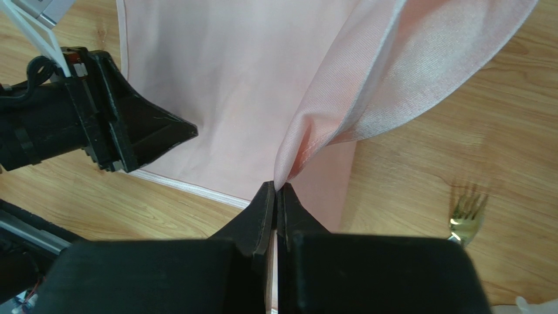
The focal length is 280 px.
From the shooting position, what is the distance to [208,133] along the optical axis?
0.329 m

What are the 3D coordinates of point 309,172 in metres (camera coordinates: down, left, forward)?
(0.017, -0.035, 0.295)

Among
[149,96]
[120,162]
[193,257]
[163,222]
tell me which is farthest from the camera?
[163,222]

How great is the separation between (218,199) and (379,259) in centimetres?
32.4

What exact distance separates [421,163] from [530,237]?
4.69 inches

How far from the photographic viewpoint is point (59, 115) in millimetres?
208

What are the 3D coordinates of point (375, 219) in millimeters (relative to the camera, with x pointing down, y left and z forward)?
(67, -106, 297)

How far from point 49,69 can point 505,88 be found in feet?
1.217

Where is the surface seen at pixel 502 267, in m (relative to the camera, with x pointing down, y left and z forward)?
(0.109, -0.223, 0.272)

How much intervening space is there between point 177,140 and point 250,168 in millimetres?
86

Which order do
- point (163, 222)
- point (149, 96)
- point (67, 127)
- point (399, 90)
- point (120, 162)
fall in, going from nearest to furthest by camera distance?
point (399, 90) → point (67, 127) → point (120, 162) → point (149, 96) → point (163, 222)

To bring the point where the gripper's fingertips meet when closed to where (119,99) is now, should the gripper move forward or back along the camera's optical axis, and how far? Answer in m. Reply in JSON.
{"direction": "forward", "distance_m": 0.080}

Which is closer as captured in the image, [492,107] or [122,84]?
[122,84]

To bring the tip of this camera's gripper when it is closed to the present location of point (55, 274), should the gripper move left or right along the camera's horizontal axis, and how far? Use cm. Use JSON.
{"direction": "left", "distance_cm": 2.4}

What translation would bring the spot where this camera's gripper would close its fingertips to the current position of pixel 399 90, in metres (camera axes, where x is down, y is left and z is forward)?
(-0.047, -0.057, -0.022)

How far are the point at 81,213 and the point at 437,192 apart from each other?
0.463m

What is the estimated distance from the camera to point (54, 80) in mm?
216

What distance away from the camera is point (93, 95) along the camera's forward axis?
0.710ft

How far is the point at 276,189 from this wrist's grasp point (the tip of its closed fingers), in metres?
0.015

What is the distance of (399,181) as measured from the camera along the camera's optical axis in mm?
283

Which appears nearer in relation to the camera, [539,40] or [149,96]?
[539,40]

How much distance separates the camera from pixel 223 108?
0.318m

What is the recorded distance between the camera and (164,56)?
1.066 feet

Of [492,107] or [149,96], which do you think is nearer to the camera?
[492,107]

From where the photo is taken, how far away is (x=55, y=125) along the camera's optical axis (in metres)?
0.208

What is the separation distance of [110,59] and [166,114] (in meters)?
0.070

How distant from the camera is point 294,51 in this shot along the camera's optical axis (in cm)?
28.6
